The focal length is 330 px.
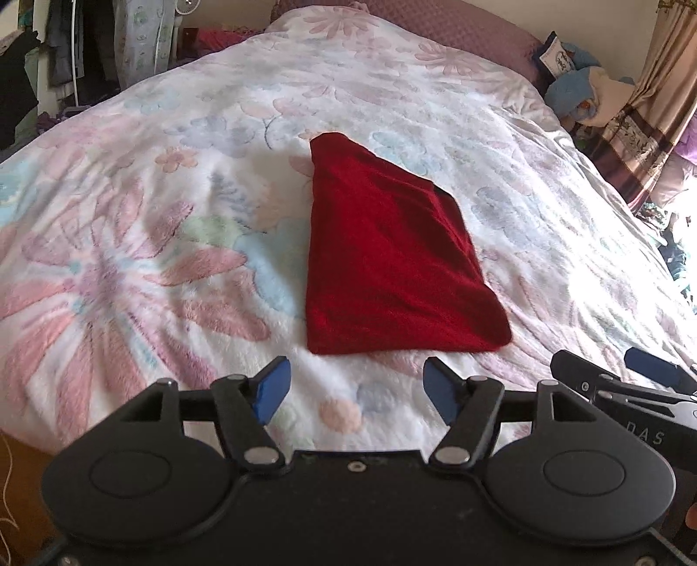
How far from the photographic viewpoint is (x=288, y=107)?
1.995 feet

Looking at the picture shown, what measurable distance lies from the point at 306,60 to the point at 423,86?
0.427m

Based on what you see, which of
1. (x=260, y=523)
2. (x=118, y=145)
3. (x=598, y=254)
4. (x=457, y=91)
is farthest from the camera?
(x=457, y=91)

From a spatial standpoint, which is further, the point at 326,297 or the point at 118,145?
the point at 118,145

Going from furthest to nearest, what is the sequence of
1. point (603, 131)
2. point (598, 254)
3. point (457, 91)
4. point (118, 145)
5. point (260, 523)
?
1. point (603, 131)
2. point (457, 91)
3. point (598, 254)
4. point (118, 145)
5. point (260, 523)

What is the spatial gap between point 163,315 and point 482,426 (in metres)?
0.278

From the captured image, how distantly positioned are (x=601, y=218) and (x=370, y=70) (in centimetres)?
92.8

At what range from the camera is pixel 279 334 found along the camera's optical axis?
0.913ft

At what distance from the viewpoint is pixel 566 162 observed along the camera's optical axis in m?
0.940

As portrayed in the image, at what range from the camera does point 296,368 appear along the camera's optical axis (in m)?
0.261

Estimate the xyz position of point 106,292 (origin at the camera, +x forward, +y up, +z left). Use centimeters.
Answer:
(24.5, -0.6, 24.7)

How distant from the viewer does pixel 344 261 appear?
1.126 ft

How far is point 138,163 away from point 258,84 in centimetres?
43.5

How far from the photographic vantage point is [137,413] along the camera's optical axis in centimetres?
7.0

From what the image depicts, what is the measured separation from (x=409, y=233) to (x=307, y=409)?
0.772 feet

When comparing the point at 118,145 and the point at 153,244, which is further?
the point at 118,145

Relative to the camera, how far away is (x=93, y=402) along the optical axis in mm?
181

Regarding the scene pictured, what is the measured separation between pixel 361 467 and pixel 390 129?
0.697 meters

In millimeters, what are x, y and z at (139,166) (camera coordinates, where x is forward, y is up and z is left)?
(361, 171, 314)

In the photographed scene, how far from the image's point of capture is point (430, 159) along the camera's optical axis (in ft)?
1.953

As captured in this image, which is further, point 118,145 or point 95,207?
point 118,145

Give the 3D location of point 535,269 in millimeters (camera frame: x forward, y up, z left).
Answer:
(454, 26, -271)

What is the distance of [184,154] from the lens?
0.409 m
